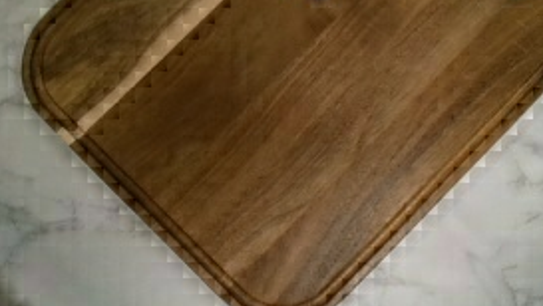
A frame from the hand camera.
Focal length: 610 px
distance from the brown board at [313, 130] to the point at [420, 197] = 3.7 inches
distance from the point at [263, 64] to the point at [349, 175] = 4.2 inches
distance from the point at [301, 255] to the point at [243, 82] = 5.4 inches
